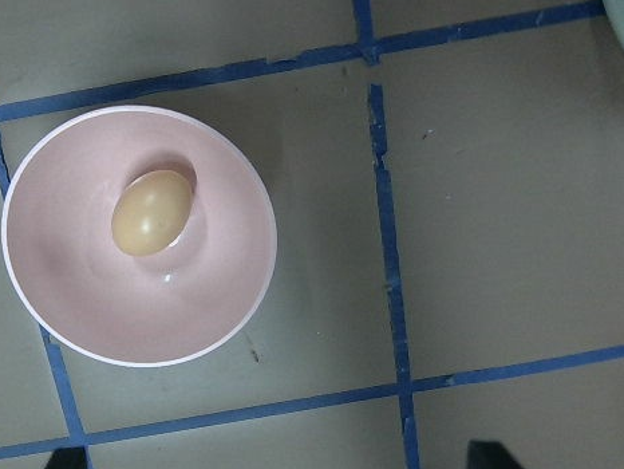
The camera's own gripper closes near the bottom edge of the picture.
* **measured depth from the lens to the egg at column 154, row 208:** 36.2 centimetres.
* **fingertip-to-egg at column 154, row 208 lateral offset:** 5.5 centimetres left.
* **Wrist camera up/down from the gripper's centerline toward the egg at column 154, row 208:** Up.
